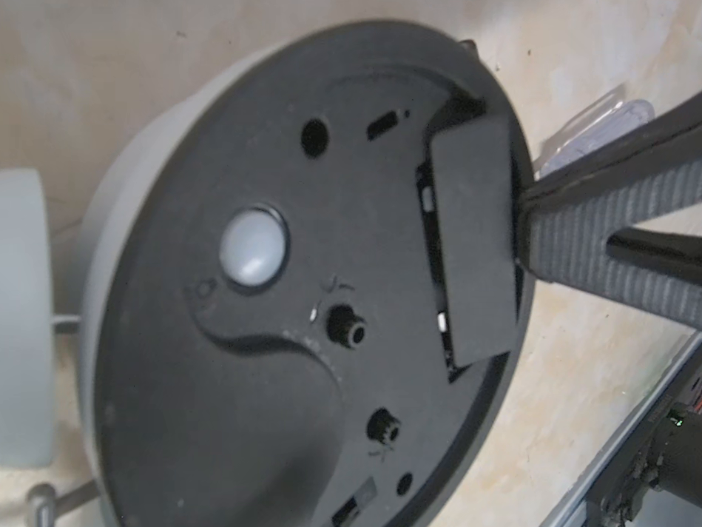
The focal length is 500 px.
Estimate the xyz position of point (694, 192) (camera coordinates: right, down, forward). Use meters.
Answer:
(0.058, -0.011, 0.098)

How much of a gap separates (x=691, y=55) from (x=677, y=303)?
0.26 meters

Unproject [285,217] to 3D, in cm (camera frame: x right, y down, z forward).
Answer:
(-1.1, -0.6, 7.8)

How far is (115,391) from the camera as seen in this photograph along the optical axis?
0.198 ft

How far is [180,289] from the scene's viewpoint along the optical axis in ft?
0.21

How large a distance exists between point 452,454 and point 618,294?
0.176 feet

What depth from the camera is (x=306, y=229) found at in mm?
82

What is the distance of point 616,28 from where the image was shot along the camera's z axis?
247 millimetres

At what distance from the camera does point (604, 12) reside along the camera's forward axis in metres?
0.24

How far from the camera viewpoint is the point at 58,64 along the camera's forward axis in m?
0.09

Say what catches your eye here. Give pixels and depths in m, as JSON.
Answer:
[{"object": "rectangular black cover", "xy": [469, 247], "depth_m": 0.111}]

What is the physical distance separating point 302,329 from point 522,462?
25.1 centimetres

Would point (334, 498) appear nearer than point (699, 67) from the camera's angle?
Yes

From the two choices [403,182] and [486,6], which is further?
[486,6]

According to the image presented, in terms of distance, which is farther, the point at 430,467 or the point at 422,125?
the point at 430,467

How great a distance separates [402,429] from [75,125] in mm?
94

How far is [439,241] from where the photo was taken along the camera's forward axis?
0.11 metres

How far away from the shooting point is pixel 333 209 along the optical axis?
0.281 ft
